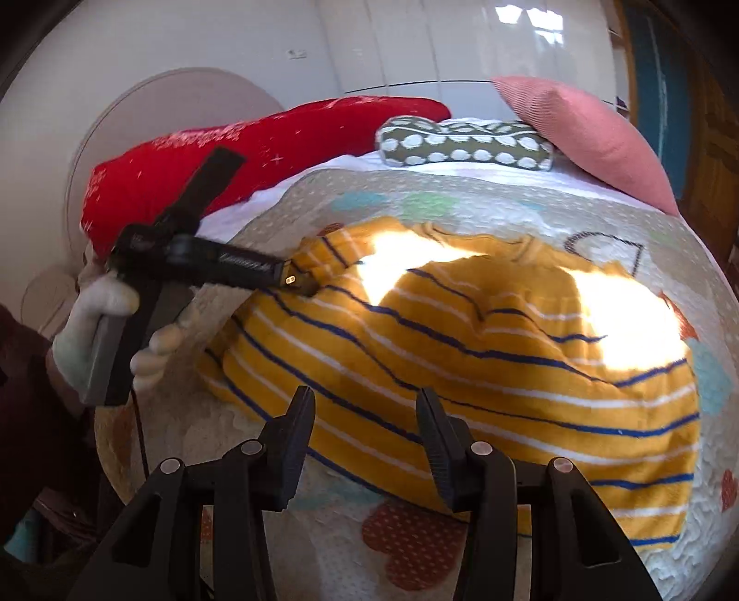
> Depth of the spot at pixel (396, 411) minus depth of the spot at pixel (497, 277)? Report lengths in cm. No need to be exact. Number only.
-4
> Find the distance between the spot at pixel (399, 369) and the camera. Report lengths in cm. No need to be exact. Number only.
18
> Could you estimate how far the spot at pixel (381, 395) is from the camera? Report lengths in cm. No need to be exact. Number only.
17
